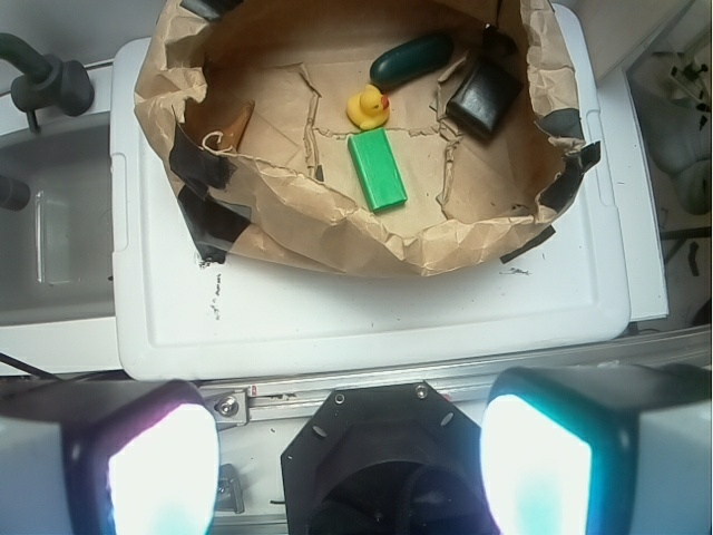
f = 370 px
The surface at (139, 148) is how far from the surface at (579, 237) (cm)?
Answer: 37.5 centimetres.
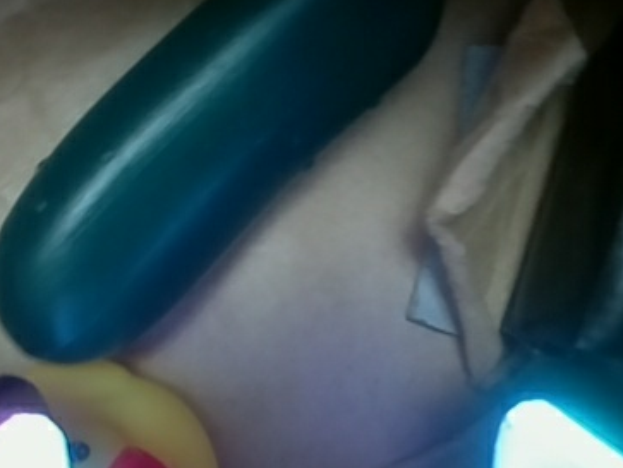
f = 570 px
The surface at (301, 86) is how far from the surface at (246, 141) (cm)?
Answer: 1.0 centimetres.
